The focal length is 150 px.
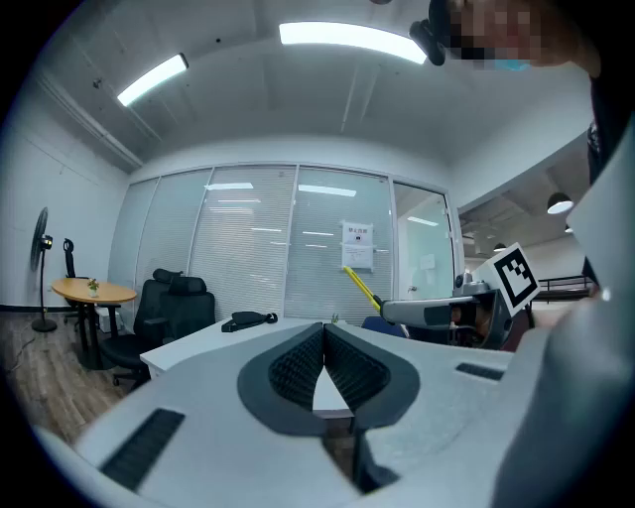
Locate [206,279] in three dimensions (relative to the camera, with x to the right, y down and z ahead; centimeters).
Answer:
(-112.9, 27.2, 129.0)

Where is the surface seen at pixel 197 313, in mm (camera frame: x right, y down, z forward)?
(-1068, 536, 1055)

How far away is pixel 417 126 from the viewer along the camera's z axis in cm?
175.6

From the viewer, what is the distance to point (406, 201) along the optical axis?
1593 mm

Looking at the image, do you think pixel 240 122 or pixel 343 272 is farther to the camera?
pixel 240 122

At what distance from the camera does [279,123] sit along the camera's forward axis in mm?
1633

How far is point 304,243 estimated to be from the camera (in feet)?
4.620

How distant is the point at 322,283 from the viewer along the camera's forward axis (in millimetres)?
1357

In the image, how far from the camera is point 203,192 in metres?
1.431

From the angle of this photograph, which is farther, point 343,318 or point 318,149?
point 318,149

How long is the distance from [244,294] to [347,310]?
0.977m

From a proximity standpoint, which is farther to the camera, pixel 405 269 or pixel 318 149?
pixel 318 149

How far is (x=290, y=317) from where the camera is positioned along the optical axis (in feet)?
4.222

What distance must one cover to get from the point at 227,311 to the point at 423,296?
2.030 meters

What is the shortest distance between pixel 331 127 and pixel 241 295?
229.4 cm

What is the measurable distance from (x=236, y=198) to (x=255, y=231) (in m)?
0.459

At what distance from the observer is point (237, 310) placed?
1.264 m
